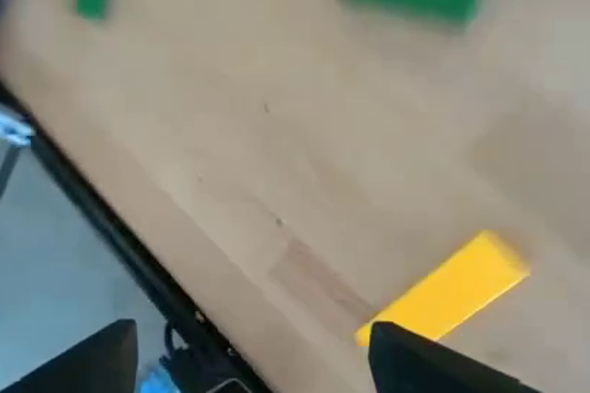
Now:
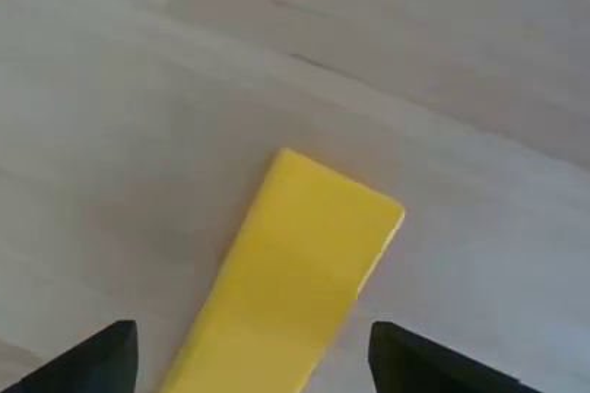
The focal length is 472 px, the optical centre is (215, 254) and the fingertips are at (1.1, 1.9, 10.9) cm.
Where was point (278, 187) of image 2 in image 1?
[471, 248]
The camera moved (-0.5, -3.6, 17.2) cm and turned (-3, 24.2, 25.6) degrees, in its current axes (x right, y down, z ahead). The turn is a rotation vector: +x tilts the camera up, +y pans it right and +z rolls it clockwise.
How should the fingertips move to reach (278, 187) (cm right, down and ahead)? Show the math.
Same point in image 1: (471, 248)
Lens distortion: small
Corrected for the turn = (471, 248) rotated by (3, -24.2, -25.6) degrees = (228, 169)
Disparity in x = 228 - 278 = -50 px
Pixels from centre = 228 - 215 = 13 px
Depth = (focal length * move right - pixels from centre * move ahead) / disparity = (472 * (-0.5) - 13 * 17.2) / (-50) = (-236 - 223.6) / (-50) = -459.6 / (-50) = 9.2 cm
Right of the camera = (x - centre x) * depth / focal length = (278 - 215) * 9.2 / 472 = 1.2 cm
Down from the camera = (y - centre y) * depth / focal length = (187 - 254) * 9.2 / 472 = -1.3 cm
Offset = (right, down, depth) - fingertips = (1.2, -1.3, 9.2) - (1.1, 1.9, 10.9) = (0.1, -3.2, -1.7) cm
Between the fingers? no
